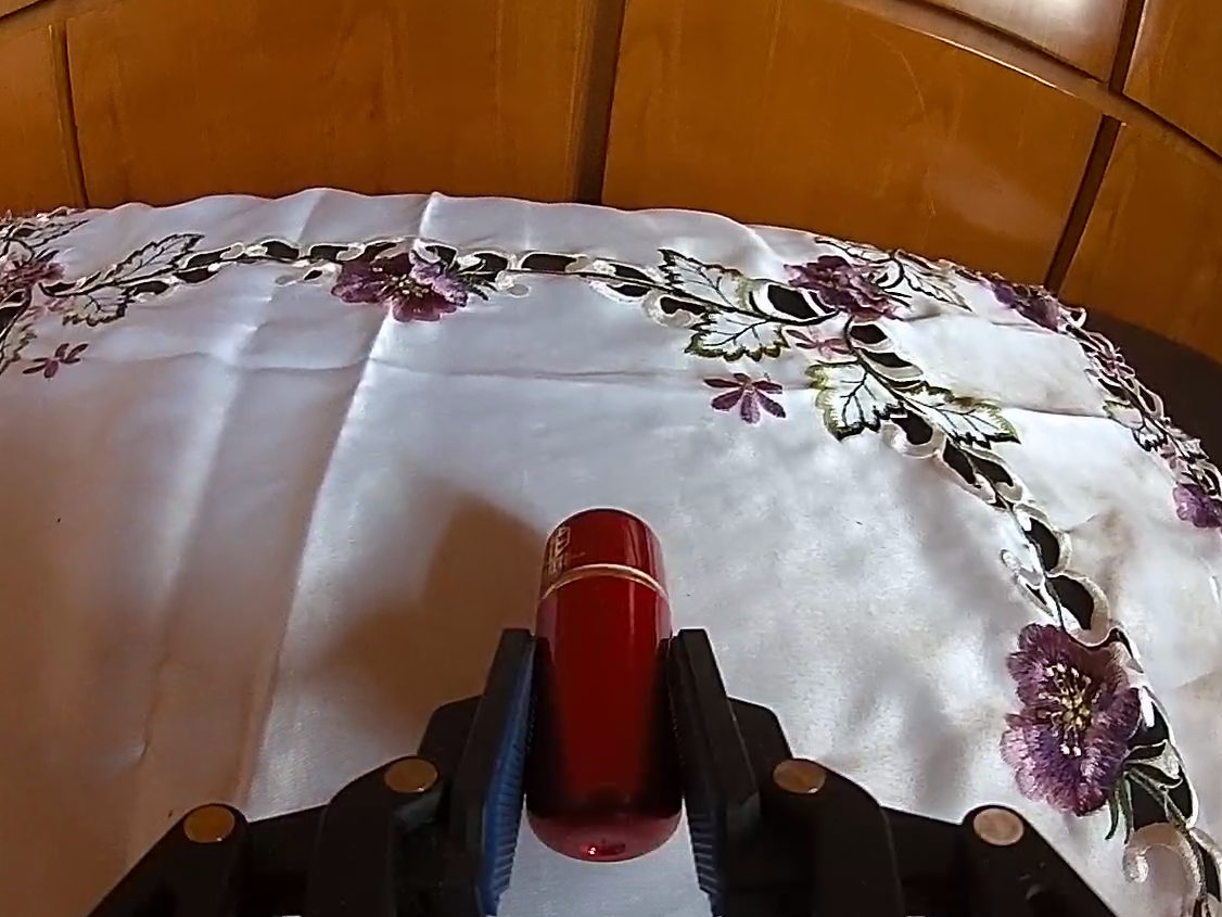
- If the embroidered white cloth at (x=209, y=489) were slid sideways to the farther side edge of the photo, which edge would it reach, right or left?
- Right
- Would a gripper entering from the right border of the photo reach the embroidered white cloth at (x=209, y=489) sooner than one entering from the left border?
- No
